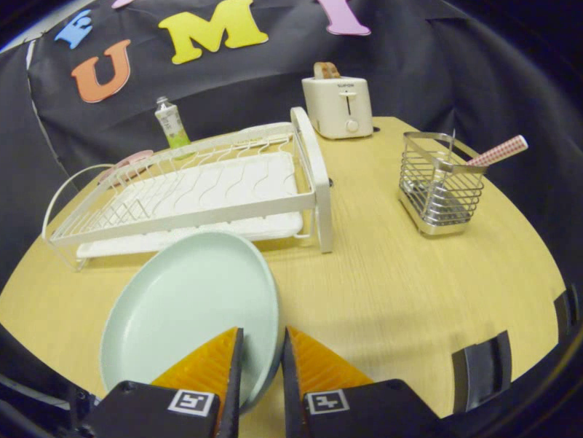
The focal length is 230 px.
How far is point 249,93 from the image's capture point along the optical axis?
68.9 cm

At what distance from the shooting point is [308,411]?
50mm

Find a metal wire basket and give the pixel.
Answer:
(439,189)

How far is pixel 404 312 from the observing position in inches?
6.82

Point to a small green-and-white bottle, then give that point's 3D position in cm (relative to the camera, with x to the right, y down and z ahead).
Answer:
[171, 123], at (-30.6, -30.1, 51.5)

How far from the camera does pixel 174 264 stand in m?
0.209

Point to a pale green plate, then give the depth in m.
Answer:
(185, 313), 0.170 m

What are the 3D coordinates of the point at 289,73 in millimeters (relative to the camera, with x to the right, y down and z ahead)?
(13, -569, 645)

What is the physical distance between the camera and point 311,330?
170 mm

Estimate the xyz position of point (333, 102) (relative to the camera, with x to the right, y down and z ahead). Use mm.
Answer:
(98, -290, 443)

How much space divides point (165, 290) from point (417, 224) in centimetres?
29.7

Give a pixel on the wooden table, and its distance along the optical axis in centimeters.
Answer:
[395, 298], 18.8 centimeters

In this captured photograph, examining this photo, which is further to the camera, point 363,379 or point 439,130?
point 439,130

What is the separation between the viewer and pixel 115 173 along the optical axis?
1.214 ft

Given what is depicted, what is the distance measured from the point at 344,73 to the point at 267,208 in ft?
2.460

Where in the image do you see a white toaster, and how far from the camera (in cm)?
[338,105], 44.3 cm

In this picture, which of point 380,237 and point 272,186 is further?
point 272,186

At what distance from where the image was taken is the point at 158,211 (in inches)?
13.02

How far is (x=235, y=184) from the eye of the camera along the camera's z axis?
390 millimetres

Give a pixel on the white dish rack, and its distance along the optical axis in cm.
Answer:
(199, 189), 39.1 cm

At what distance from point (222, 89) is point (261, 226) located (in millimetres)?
700

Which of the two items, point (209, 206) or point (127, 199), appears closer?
point (209, 206)

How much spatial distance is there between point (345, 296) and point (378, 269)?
52 mm
